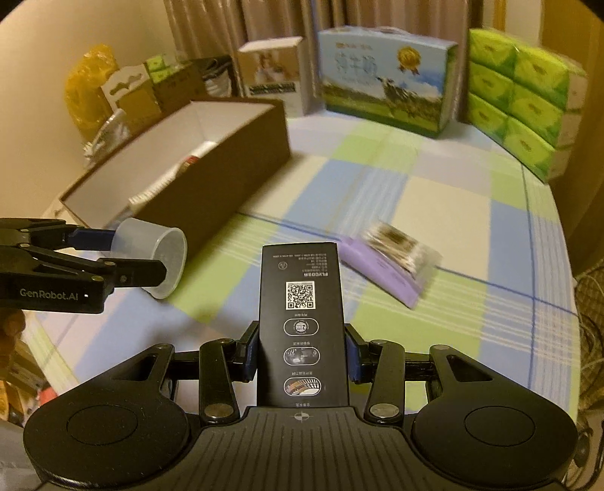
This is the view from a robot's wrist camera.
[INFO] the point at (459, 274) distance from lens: 305 mm
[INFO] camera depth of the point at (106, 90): 976 mm
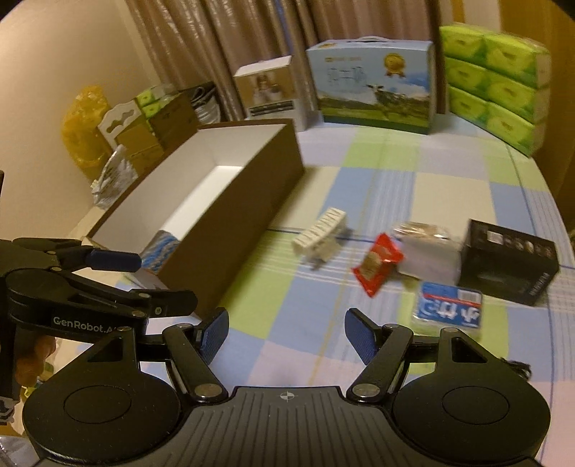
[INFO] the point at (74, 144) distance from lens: 1080 mm
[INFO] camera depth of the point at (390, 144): 499 mm
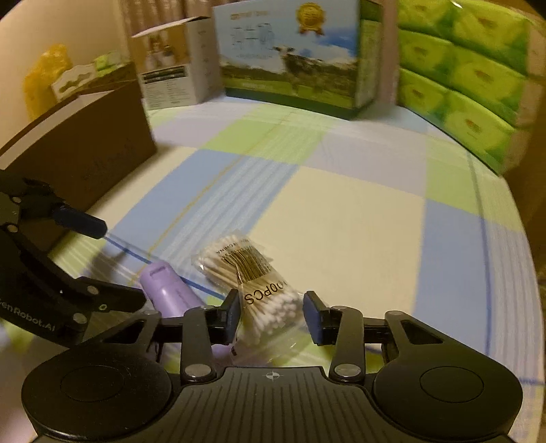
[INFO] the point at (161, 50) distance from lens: 355 mm
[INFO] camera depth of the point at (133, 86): 247 mm
